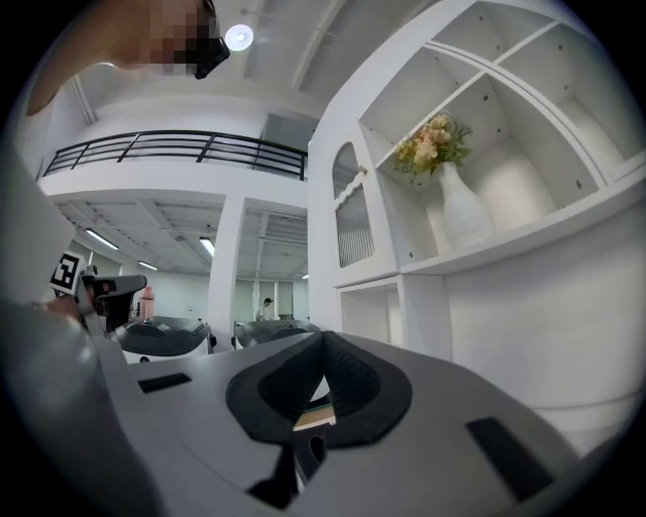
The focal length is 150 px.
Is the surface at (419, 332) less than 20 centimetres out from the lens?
no
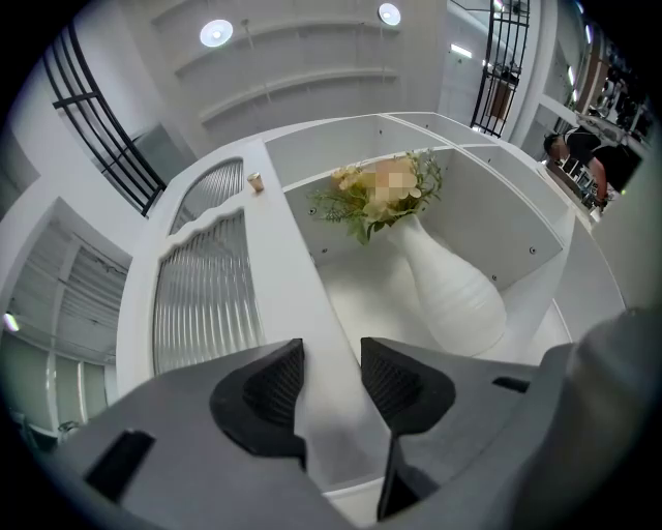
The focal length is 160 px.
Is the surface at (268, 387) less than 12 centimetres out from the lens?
yes
